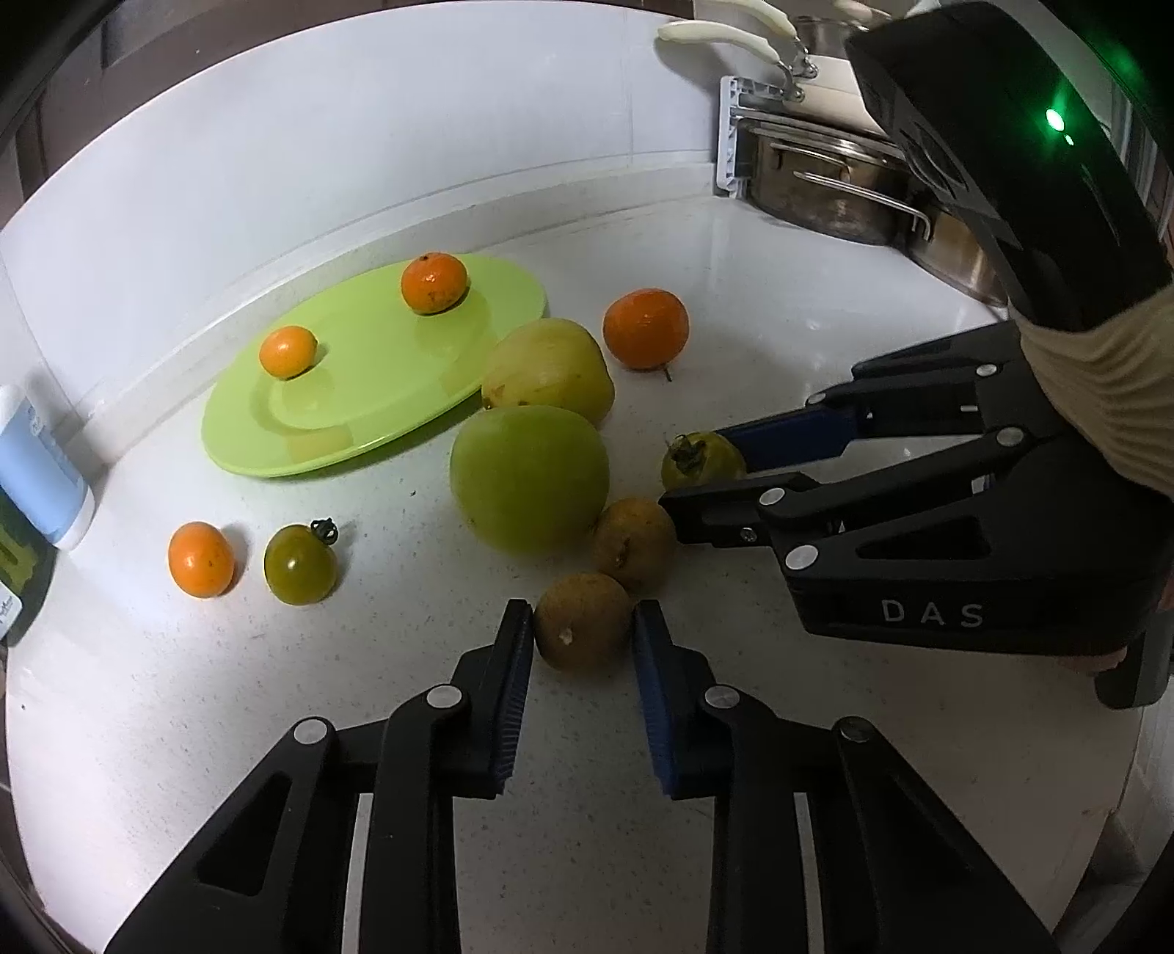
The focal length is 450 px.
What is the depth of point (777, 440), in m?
0.14
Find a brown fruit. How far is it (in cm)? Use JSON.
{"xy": [582, 621], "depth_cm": 10.9}
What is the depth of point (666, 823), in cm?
9.4
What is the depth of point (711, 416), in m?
0.19
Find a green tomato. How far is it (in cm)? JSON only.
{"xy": [701, 459], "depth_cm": 13.8}
